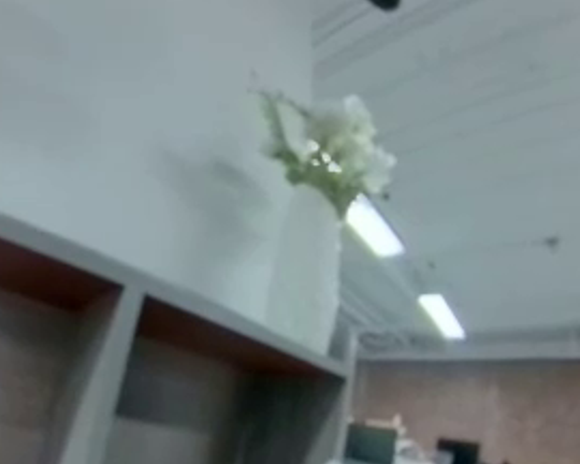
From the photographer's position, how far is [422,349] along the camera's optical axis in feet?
15.309

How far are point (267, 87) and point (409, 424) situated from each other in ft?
16.620

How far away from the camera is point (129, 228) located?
32.9 centimetres

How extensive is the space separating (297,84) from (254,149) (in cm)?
30.3

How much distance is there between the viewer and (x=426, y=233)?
2.947 meters

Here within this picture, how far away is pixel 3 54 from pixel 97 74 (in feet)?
0.373

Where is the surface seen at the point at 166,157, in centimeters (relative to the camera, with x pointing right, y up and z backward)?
(-14.9, 10.0, -40.3)

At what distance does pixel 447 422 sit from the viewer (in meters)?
4.109

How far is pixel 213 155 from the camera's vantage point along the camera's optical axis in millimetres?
475

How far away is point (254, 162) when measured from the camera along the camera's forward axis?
550 millimetres

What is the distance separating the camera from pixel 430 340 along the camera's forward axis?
4.695 metres

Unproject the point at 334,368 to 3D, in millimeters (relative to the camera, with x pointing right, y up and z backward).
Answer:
(48, -128, -306)

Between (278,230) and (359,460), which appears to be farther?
(359,460)

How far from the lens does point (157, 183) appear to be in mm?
380

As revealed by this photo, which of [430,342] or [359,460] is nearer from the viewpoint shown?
[359,460]

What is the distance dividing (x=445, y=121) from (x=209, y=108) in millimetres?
1882

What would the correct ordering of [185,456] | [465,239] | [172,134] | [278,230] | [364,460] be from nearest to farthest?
[185,456] → [172,134] → [278,230] → [364,460] → [465,239]

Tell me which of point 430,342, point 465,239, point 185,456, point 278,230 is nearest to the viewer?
point 185,456

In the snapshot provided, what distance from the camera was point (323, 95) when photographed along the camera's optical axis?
195.0 centimetres

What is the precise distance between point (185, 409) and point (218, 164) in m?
0.338

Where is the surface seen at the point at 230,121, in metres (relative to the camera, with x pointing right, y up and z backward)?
(-0.086, 0.179, -0.533)

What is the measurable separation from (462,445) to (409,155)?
11.951ft

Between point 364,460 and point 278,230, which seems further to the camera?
point 364,460
